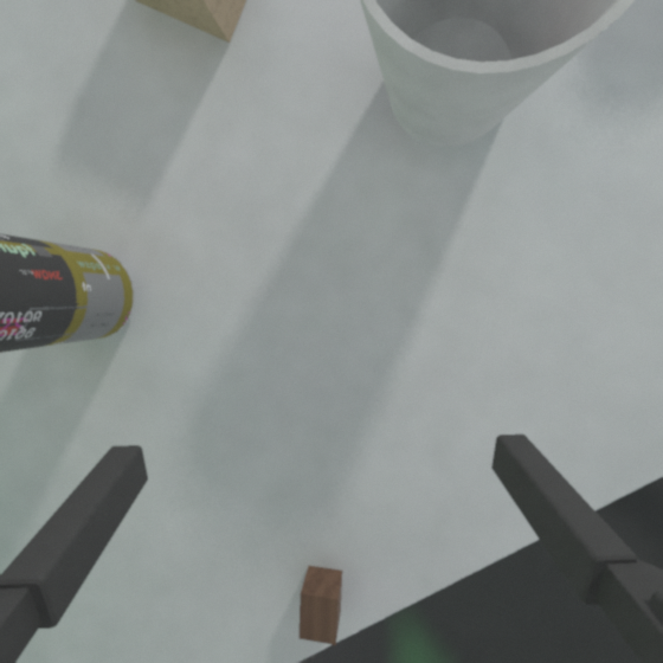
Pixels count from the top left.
The range from the camera to the block at (320, 605) is 19.8 cm.
The range from the camera to the spot at (263, 162) is 20.3 cm.
The range from the camera to the spot at (240, 546) is 22.6 cm.
The range from the camera to the spot at (529, 558) is 54.8 cm.
The range from the camera to the spot at (192, 620) is 23.6 cm.
The range from the camera to the spot at (21, 211) is 22.7 cm.
The depth of the spot at (458, 268) is 19.3 cm.
In this image, the depth of the spot at (525, 384) is roughly 19.3 cm.
